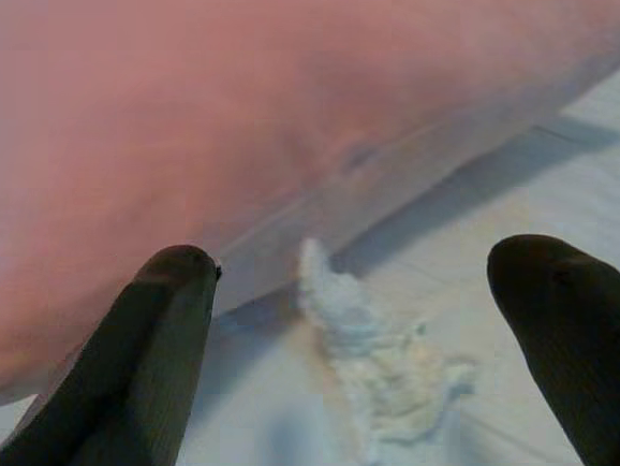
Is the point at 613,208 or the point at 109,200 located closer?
the point at 109,200

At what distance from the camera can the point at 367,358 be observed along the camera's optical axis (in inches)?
8.66

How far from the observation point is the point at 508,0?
217 millimetres

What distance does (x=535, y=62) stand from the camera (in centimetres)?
21.8

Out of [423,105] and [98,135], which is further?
[423,105]

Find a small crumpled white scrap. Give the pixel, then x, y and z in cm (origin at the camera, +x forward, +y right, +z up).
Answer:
(382, 368), at (21.7, 3.6, -6.8)

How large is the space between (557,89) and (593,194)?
0.105 metres

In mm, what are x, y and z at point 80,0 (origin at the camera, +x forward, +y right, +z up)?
(178, -92, 93)

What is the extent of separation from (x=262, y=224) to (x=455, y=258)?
147mm

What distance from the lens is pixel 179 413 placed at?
0.078m

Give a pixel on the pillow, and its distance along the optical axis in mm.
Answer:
[247,111], 157 mm

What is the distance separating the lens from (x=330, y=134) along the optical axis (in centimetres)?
17.2

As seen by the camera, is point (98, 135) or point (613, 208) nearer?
point (98, 135)

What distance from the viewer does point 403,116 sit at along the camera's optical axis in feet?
0.612

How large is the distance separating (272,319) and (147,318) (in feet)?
0.547

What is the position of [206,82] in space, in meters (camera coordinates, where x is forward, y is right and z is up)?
(0.156, -0.037, 0.053)

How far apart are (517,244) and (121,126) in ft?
0.404

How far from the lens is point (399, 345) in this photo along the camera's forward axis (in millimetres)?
225

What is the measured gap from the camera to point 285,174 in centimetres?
16.5
